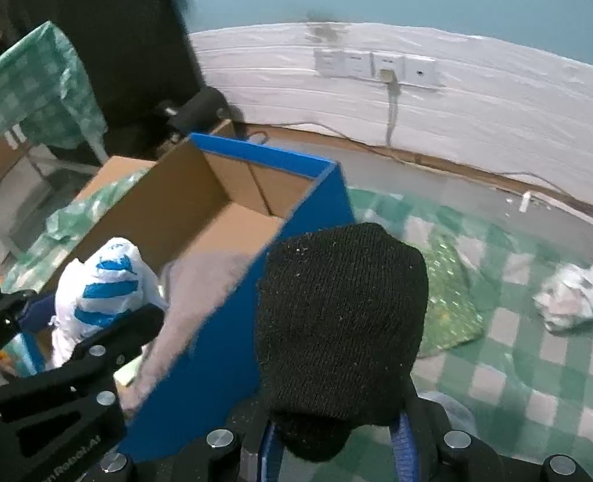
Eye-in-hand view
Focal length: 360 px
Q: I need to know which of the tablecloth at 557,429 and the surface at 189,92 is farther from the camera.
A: surface at 189,92
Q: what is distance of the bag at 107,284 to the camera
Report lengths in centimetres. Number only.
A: 14.3
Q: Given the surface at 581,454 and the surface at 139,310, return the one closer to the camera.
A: surface at 139,310
